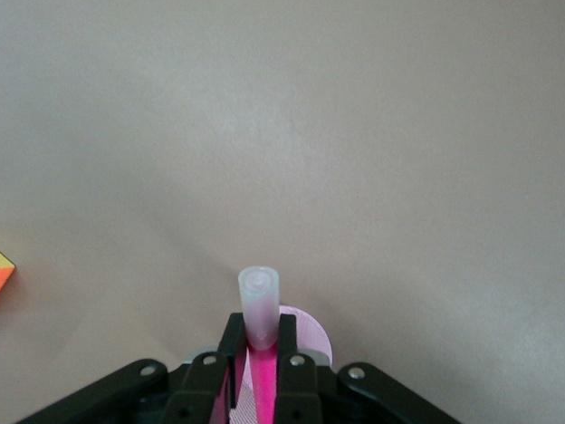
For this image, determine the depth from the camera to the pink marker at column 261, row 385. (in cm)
roughly 16.6 cm
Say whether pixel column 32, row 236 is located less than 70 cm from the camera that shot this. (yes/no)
yes
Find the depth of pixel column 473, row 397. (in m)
roughly 0.272 m
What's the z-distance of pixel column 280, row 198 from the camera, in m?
roughly 0.295 m
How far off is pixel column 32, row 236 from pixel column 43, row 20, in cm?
roughly 19.8 cm
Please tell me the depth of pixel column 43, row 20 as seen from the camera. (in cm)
roughly 32.4 cm
